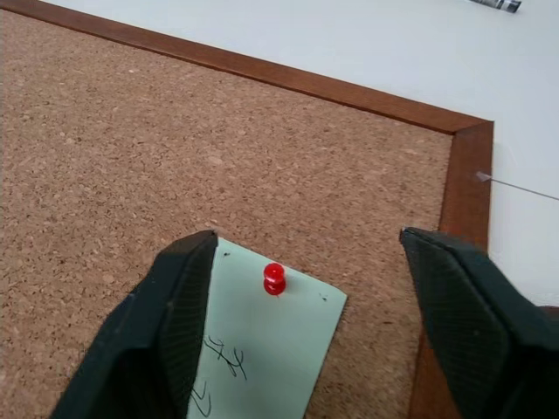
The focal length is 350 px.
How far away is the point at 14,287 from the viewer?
110mm

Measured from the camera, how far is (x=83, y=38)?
201 mm

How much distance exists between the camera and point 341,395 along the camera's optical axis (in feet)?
0.315

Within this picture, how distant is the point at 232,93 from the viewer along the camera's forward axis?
175mm

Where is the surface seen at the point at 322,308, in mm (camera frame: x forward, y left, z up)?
(110, -15, -31)

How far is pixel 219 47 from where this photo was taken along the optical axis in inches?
8.12

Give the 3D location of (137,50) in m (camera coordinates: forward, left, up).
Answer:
(0.196, 0.079, 0.092)

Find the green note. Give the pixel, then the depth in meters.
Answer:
(263, 350), 0.102 meters

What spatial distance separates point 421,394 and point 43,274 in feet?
0.403

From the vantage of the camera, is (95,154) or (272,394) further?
(95,154)

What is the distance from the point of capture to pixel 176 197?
5.29 inches

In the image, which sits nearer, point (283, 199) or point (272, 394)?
point (272, 394)

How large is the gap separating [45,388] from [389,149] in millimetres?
151

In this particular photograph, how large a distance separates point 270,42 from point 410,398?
199mm

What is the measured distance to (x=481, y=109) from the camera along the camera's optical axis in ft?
0.589

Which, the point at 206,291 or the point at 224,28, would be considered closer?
the point at 206,291

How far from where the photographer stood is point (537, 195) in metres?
0.147

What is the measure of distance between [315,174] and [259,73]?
2.91 inches

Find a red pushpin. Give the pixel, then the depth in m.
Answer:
[275, 278], 0.107 m
